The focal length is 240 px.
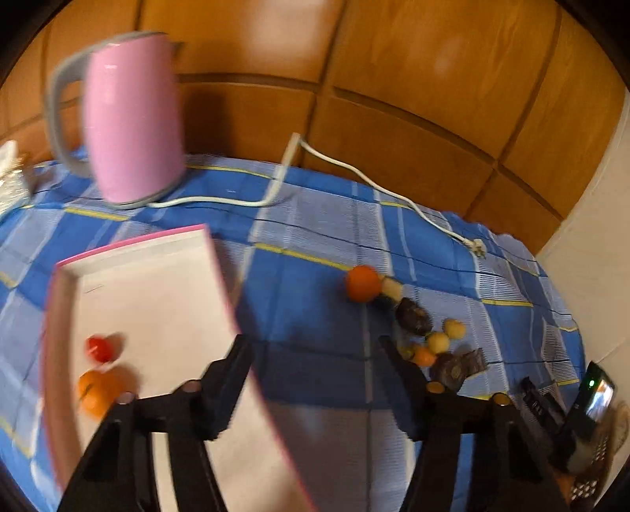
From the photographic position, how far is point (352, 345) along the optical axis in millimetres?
220

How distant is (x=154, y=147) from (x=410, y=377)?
1.113 feet

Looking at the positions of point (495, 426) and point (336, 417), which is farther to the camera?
point (336, 417)

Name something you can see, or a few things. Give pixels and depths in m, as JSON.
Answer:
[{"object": "tray", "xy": [165, 284], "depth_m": 0.203}]

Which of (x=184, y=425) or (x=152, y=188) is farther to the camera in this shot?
(x=152, y=188)

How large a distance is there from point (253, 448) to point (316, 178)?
384mm

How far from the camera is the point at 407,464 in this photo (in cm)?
15.0

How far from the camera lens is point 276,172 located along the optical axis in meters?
0.372

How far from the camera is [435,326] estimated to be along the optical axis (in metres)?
0.260

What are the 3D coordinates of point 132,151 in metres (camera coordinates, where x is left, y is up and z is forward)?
(0.219, 0.148, 0.203)

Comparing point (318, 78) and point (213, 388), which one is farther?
point (318, 78)

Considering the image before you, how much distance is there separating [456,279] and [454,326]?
0.112m

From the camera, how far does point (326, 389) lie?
0.612 feet

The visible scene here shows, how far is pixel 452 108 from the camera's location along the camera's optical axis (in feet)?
0.988

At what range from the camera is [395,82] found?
0.285m

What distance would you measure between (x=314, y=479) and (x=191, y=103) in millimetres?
541

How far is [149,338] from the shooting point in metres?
0.167

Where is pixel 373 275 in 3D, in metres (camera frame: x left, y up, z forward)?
(-0.060, -0.002, 0.238)
